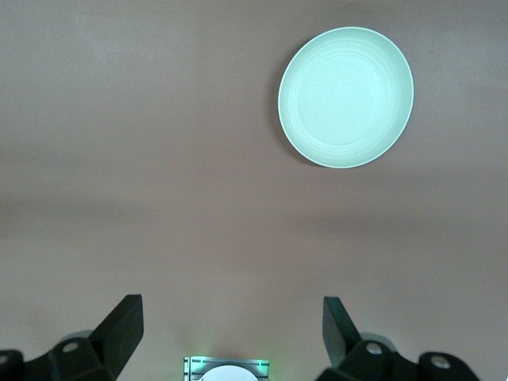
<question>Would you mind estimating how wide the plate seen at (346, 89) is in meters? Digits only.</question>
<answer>0.223</answer>
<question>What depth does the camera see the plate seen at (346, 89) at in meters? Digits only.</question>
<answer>0.521</answer>
